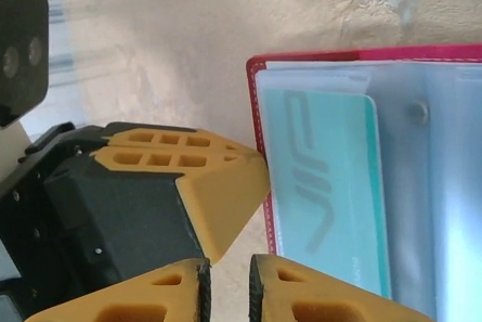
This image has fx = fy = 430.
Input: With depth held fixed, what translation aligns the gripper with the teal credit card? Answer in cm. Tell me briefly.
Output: 2.6 centimetres to the right and 1.2 centimetres up, then it's aligned.
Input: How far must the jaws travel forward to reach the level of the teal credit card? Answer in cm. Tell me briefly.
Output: About 4.3 centimetres, forward only.
